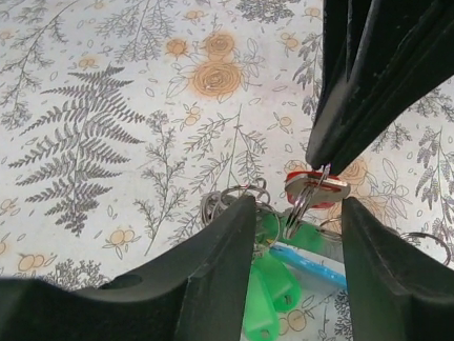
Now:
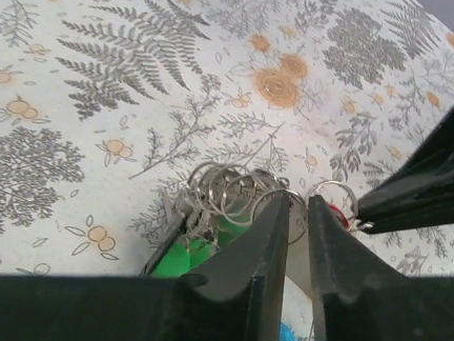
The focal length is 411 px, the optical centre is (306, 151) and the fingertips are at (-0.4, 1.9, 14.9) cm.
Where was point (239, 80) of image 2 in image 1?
[179, 98]
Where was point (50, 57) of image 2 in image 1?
[21, 203]
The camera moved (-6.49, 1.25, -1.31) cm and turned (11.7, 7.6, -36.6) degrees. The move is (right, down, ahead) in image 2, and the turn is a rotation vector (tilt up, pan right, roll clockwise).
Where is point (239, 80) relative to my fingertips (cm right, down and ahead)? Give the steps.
Same point in image 1: (179, 98)
Lens distortion: small
Corrected for the turn = (179, 98) rotated by (-11.7, -7.6, 36.6) degrees = (157, 93)
Disparity in x = 157 - 239 = -82 px
Pixels from centre = 157 - 306 = -149 px
Depth = (focal length · move right - pixels from centre · move ahead) / disparity = (411 · (-6.49) - (-149) · (-1.31)) / (-82) = (-2667.39 - 195.19) / (-82) = -2862.58 / (-82) = 34.9 cm
Right of the camera = (x - centre x) · depth / focal length = (239 - 306) · 34.9 / 411 = -5.7 cm
Down from the camera = (y - centre y) · depth / focal length = (80 - 151) · 34.9 / 411 = -6.0 cm
From the fingertips = (right, down, depth) - fingertips = (-5.7, -6.0, 34.9) - (-0.4, 1.9, 14.9) = (-5.3, -7.9, 20.0) cm
Between the fingers? no
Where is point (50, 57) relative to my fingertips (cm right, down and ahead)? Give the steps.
Same point in image 1: (21, 203)
Lens distortion: small
Corrected for the turn = (21, 203) rotated by (-11.7, -7.6, 36.6) degrees = (-63, 73)
Disparity in x = -63 - 50 = -113 px
Pixels from centre = -63 - 306 = -369 px
Depth = (focal length · move right - pixels from centre · move ahead) / disparity = (411 · (-6.49) - (-369) · (-1.31)) / (-113) = (-2667.39 - 483.39) / (-113) = -3150.78 / (-113) = 27.9 cm
Right of the camera ≈ -17.6 cm
Down from the camera ≈ -6.5 cm
From the fingertips = (right, down, depth) - fingertips = (-17.6, -6.5, 27.9) - (-0.4, 1.9, 14.9) = (-17.2, -8.4, 13.0) cm
Between the fingers? no
